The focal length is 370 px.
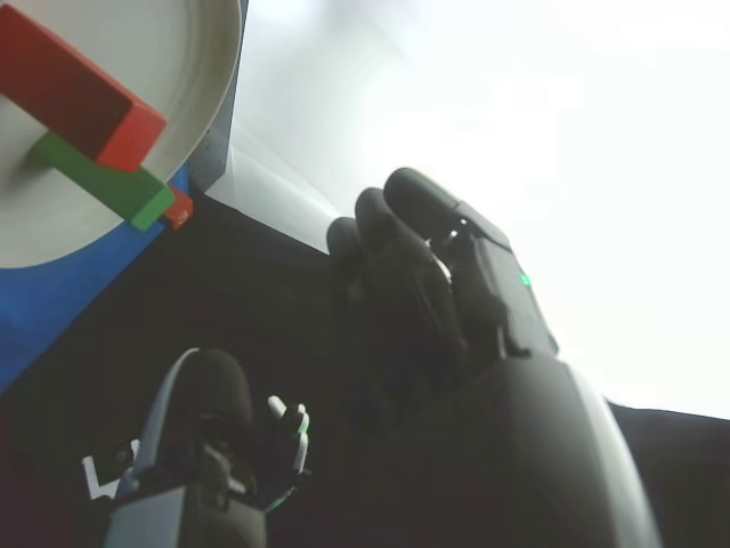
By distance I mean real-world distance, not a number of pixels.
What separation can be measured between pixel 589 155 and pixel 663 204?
7.7 centimetres

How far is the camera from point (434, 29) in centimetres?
26.4

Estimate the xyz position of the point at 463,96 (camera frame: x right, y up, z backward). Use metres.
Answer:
(0.058, 0.154, -0.296)

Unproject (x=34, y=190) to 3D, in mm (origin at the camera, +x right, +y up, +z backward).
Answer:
(-201, 58, -207)

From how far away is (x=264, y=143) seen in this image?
41.1cm

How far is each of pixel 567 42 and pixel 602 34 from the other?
0.82 inches

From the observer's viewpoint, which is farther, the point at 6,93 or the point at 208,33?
the point at 208,33

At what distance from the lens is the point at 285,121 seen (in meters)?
0.377

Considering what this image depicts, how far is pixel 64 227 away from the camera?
0.233 meters

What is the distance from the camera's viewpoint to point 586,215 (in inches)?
13.64

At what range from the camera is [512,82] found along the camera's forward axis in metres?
0.276

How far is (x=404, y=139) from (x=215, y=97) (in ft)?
0.523

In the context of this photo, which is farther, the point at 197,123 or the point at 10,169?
the point at 197,123

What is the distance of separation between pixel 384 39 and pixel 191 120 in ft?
0.516

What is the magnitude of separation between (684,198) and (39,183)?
0.444 metres

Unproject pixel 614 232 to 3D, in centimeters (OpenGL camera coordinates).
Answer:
(20.9, 5.6, -35.0)

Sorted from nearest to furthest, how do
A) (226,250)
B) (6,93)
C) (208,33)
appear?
(6,93) < (208,33) < (226,250)

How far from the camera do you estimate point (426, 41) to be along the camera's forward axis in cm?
27.3

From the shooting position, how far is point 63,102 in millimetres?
141

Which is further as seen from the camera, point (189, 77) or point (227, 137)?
point (227, 137)

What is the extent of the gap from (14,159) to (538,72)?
31.8cm

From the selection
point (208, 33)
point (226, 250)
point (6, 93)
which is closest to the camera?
point (6, 93)

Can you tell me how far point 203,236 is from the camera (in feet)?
1.477
